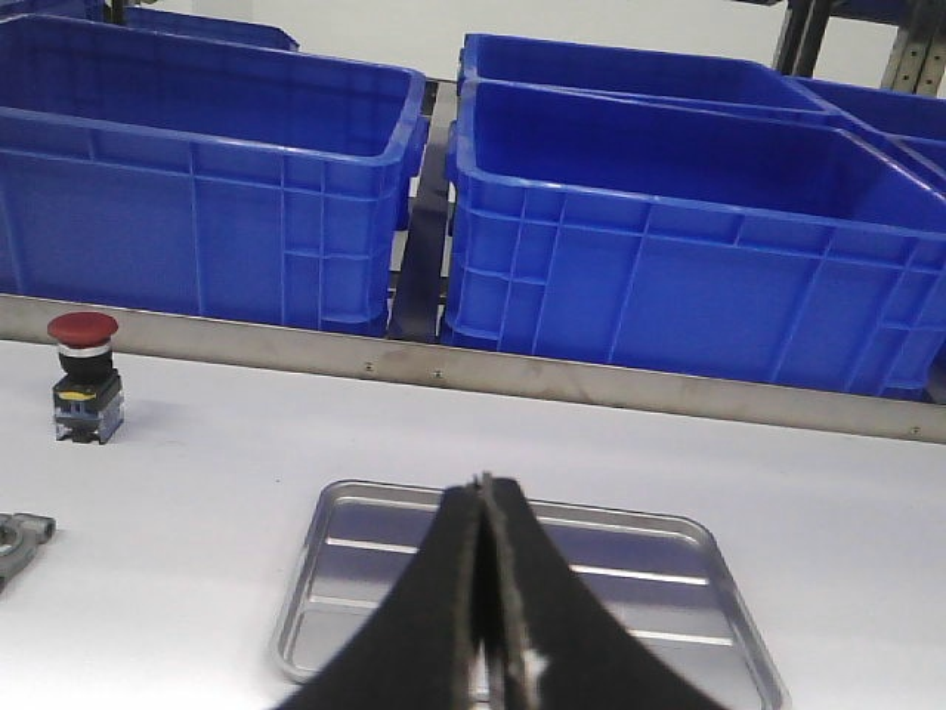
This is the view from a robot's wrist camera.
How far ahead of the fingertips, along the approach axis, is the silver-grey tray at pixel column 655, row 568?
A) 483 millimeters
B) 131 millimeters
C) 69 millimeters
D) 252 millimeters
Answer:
D
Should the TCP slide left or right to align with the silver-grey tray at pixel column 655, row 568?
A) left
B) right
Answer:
B
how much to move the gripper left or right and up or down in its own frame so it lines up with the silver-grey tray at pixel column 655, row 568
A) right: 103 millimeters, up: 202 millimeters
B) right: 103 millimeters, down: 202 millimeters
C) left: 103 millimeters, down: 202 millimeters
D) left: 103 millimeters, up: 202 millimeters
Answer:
B
